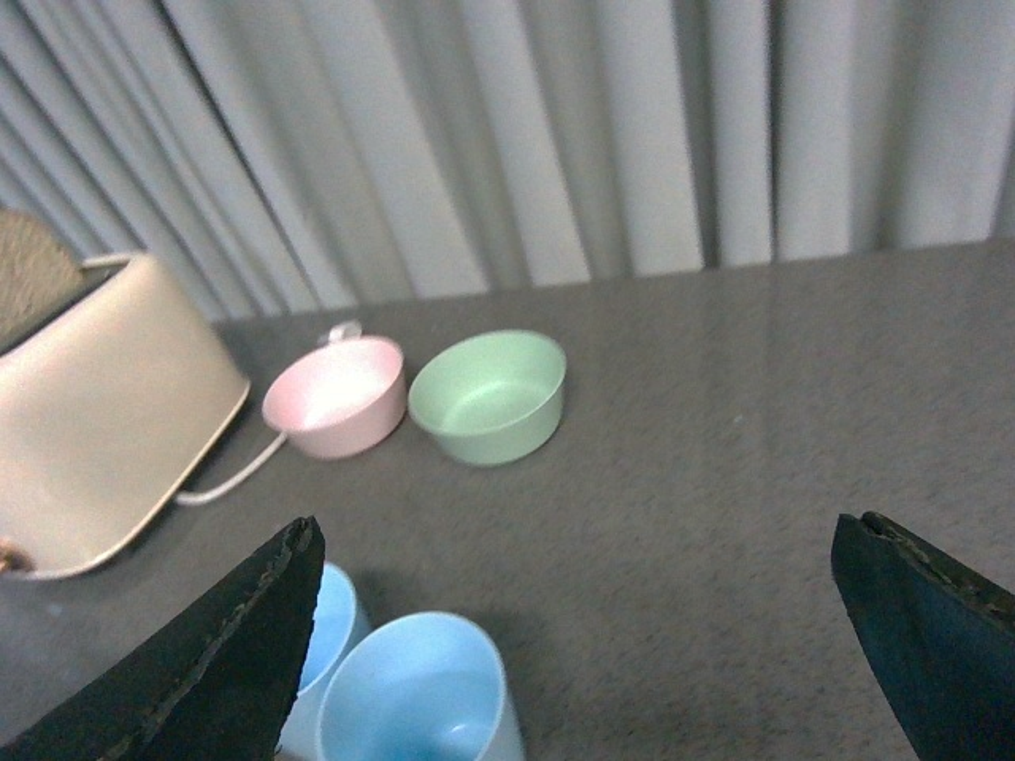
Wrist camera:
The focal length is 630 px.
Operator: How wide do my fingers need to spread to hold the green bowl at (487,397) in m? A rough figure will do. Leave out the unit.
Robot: 0.11
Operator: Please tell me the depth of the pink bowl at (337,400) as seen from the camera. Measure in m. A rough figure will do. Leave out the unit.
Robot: 0.55
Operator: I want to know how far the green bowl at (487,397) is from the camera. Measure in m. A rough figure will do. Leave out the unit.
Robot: 0.51
